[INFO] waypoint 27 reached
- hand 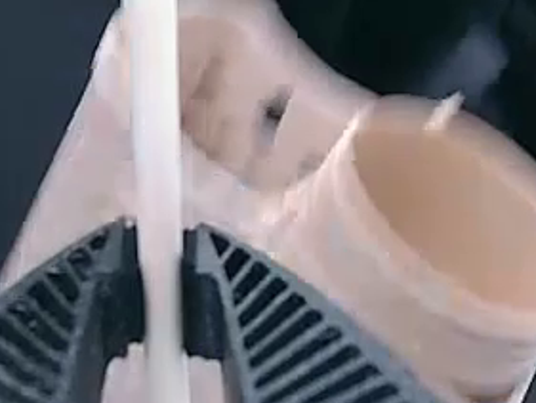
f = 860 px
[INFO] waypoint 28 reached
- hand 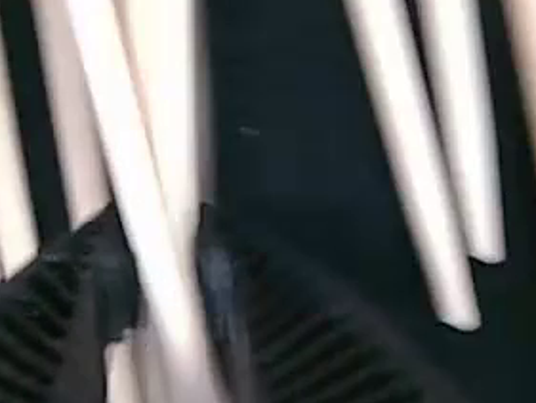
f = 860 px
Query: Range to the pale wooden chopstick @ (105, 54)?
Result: 11.7 cm
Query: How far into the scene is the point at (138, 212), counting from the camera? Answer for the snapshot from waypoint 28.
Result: 12.4 cm
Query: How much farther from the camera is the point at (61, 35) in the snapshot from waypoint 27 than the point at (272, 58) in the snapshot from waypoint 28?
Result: 35.0 cm
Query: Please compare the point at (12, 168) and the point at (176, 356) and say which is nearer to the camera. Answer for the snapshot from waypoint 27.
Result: The point at (176, 356)
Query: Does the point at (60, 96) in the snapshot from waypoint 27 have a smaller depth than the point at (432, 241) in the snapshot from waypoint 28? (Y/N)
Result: N
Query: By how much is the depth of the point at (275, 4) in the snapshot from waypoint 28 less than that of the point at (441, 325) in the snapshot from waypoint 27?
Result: 9.7 cm
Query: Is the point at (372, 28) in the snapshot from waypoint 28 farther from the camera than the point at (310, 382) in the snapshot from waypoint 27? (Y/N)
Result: Y
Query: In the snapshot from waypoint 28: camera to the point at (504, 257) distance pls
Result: 15.0 cm
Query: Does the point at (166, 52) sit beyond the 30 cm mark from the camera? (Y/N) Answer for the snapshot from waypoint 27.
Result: N
